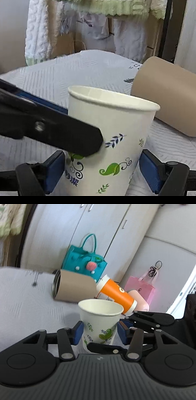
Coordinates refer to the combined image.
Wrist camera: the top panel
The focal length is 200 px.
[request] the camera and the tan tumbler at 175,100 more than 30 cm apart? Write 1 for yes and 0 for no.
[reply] 0
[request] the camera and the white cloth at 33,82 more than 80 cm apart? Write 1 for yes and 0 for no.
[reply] 0
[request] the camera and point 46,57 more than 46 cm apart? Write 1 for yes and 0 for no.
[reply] 1
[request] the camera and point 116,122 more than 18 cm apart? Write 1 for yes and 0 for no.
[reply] 0
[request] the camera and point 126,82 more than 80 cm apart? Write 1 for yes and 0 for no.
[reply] 0
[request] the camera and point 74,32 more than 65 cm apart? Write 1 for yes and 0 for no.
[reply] 1
